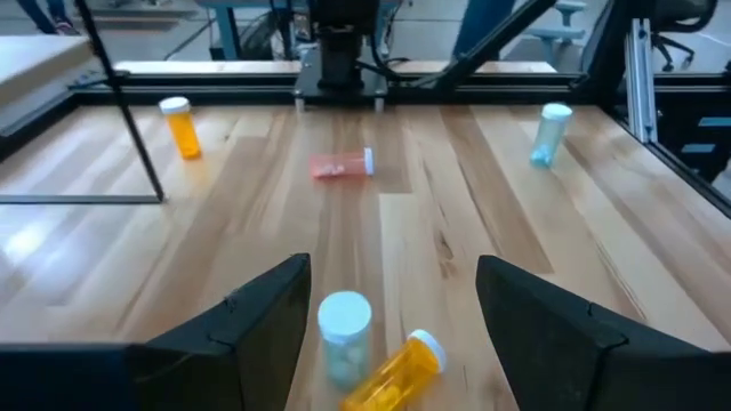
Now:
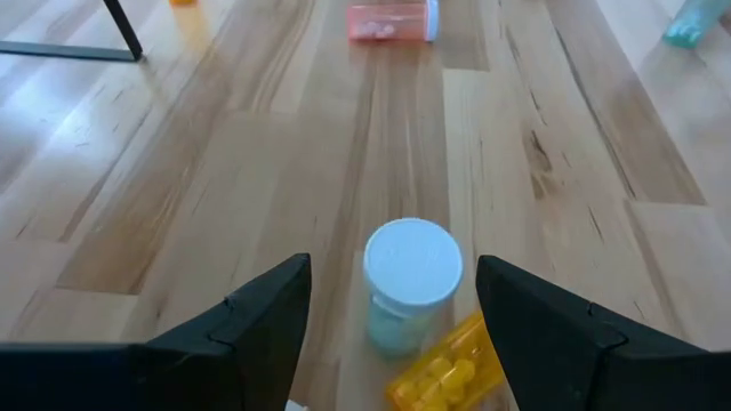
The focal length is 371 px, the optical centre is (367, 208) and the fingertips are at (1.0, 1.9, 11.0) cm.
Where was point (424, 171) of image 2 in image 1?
[366, 268]
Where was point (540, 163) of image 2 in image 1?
[445, 254]
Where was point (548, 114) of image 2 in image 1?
[451, 219]
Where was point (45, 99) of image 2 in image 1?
[95, 235]
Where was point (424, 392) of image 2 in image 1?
[364, 401]
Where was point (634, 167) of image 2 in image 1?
[509, 253]
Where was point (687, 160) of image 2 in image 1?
[544, 247]
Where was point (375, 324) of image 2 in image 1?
[333, 368]
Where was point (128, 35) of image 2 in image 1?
[155, 182]
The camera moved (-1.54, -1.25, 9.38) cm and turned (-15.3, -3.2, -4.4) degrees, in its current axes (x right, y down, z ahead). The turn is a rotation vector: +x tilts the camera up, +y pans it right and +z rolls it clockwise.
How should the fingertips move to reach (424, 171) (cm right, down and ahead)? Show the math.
Match in image 1: (366, 268)
Lens distortion: small
Corrected for the turn = (366, 268) rotated by (15.3, 3.2, 4.4) degrees = (386, 169)
Shift in x = 386 - 424 = -38 px
Pixels from centre = 386 - 367 = 19 px
Depth = (focal length * move right - pixels from centre * move ahead) / shift = (371 * (-1.54) - 19 * 9.38) / (-38) = (-571.34 - 178.22) / (-38) = -749.56 / (-38) = 19.7 cm
Right of the camera = (x - centre x) * depth / focal length = (424 - 367) * 19.7 / 371 = 3.0 cm
Down from the camera = (y - centre y) * depth / focal length = (171 - 208) * 19.7 / 371 = -2.0 cm
From the fingertips = (right, down, depth) - fingertips = (3.0, -2.0, 19.7) - (1.0, 1.9, 11.0) = (2.0, -3.9, 8.7) cm
Would the fingertips close on that exact spot? no
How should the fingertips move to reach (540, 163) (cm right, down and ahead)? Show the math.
Match in image 1: (445, 254)
Lens distortion: small
Corrected for the turn = (445, 254) rotated by (15.3, 3.2, 4.4) degrees = (467, 161)
Shift in x = 467 - 540 = -73 px
Pixels from centre = 467 - 367 = 100 px
Depth = (focal length * move right - pixels from centre * move ahead) / shift = (371 * (-1.54) - 100 * 9.38) / (-73) = (-571.34 - 938) / (-73) = -1509.34 / (-73) = 20.7 cm
Right of the camera = (x - centre x) * depth / focal length = (540 - 367) * 20.7 / 371 = 9.7 cm
Down from the camera = (y - centre y) * depth / focal length = (163 - 208) * 20.7 / 371 = -2.5 cm
From the fingertips = (right, down, depth) - fingertips = (9.7, -2.5, 20.7) - (1.0, 1.9, 11.0) = (8.7, -4.4, 9.7) cm
Would the fingertips close on that exact spot? no
